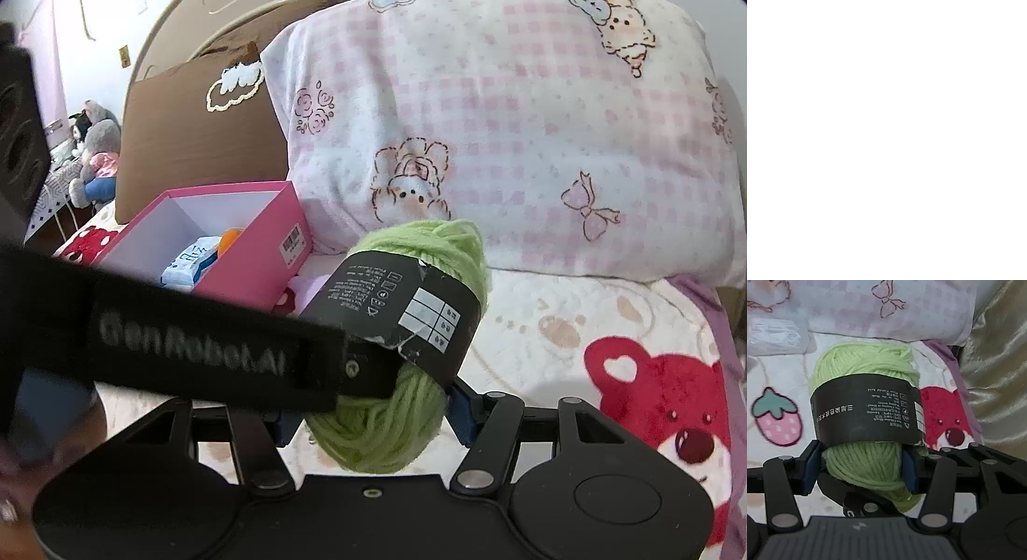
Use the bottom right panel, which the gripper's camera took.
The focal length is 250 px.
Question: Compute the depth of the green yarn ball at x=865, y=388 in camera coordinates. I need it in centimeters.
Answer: 13.0 centimeters.

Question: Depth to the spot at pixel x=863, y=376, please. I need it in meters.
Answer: 0.132 meters.

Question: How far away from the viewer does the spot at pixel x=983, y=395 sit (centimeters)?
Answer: 84.0 centimeters.

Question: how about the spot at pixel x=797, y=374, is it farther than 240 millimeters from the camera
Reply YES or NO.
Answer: YES.

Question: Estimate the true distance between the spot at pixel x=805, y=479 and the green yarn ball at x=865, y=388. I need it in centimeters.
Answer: 5.5 centimeters.

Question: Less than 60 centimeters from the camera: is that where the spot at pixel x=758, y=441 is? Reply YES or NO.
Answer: YES.

